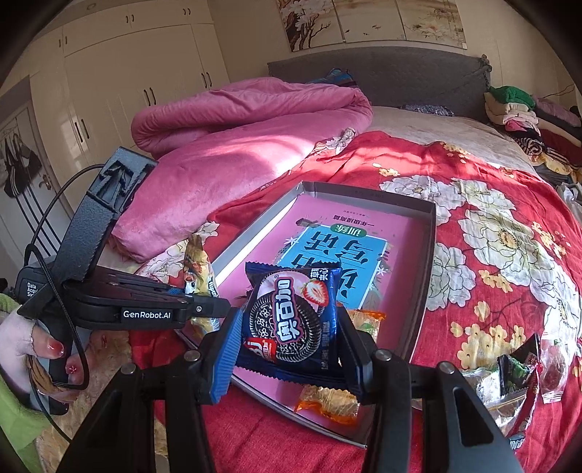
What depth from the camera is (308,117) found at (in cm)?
64.3

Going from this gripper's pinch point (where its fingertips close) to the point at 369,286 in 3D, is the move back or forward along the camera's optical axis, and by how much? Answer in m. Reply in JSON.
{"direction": "forward", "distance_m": 0.093}

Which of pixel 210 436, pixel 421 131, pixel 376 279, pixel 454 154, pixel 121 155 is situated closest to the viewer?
pixel 121 155

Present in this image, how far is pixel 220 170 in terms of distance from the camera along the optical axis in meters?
0.397

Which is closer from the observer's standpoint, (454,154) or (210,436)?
(210,436)

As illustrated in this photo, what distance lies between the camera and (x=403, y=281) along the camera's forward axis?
0.707 ft

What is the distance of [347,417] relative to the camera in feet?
0.402

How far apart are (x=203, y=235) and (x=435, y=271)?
0.364 metres

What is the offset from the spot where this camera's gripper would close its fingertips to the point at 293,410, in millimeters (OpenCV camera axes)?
(3, 86, 15)

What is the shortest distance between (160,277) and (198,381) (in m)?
0.290

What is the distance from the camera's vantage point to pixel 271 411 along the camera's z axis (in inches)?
5.96

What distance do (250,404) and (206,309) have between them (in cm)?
9.1

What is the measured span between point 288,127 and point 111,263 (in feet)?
1.969

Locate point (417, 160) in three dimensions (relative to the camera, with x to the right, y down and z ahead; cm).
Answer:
(32.2, -23.6, 45.4)

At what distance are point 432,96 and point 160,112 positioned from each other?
6.194 ft

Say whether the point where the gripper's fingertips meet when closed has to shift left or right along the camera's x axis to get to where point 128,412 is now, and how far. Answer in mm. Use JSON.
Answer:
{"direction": "left", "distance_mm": 50}

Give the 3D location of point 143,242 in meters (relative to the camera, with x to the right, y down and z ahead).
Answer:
(-0.252, -0.021, 0.329)

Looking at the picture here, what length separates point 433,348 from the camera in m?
0.156

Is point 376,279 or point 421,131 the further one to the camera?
point 421,131

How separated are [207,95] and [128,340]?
30.72 inches

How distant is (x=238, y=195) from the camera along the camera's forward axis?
1.367 feet

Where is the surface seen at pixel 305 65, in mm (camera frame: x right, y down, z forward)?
(160, -1829, 1581)

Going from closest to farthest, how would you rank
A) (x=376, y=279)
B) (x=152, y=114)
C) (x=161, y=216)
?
(x=376, y=279), (x=161, y=216), (x=152, y=114)

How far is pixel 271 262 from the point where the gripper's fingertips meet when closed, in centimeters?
15.3

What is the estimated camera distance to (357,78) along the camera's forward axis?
1431 mm

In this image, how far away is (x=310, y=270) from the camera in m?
0.121

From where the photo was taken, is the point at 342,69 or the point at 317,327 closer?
the point at 317,327
